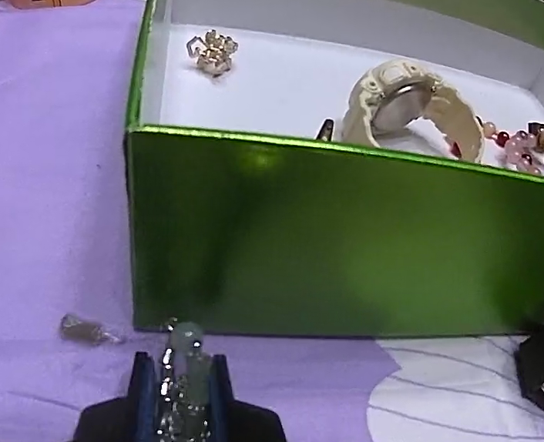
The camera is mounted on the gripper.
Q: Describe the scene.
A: A shiny green box with a white interior sits on a purple and white cloth, holding a cream watch, beads and a small gold-coloured ornament. In front of it, dark gripper jaws are around a small, shiny, translucent greenish item. Another small greyish piece lies on the cloth to the left.
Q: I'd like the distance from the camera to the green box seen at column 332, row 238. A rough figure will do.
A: About 4 in
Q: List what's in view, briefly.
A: Box, watch, beads, gold-coloured ornament, small translucent pieces, cloth, gripper jaws
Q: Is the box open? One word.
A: Yes
